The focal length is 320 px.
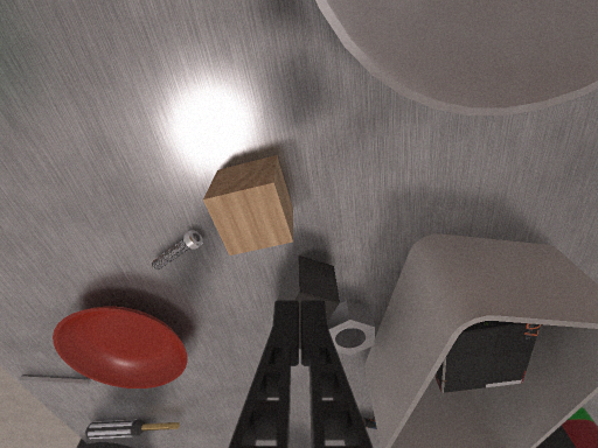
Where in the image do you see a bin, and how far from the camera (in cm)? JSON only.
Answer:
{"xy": [460, 298], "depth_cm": 18.0}

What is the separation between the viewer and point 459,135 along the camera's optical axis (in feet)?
0.626

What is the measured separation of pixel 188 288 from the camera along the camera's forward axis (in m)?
0.253

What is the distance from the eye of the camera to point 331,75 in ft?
0.563

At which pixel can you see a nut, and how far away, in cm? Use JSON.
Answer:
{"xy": [352, 336], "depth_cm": 27.3}

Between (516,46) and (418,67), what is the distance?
4.7 cm

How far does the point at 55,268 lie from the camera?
24.0 centimetres

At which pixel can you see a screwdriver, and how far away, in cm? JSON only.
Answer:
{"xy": [124, 428], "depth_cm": 34.6}

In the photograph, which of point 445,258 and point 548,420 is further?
point 548,420

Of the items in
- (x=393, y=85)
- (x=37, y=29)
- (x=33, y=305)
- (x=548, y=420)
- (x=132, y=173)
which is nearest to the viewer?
(x=393, y=85)

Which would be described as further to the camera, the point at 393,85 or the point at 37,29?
the point at 37,29

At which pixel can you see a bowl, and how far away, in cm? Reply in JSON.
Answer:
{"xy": [120, 347], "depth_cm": 28.4}

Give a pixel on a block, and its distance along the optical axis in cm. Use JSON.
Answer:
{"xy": [251, 205], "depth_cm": 17.0}

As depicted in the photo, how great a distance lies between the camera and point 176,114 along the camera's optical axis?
0.595ft

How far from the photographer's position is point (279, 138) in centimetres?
19.0

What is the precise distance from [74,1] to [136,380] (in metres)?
0.287

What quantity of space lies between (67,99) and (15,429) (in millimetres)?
2816

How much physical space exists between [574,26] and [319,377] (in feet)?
0.568

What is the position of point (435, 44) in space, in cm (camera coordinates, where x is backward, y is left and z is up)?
(-14.7, -6.2, 8.2)

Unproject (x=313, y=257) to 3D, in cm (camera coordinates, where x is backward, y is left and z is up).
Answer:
(-23.8, -1.1, -2.5)

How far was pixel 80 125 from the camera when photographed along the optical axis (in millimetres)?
184

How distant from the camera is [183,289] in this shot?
0.254 meters

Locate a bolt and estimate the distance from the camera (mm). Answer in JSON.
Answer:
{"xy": [188, 242], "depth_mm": 214}
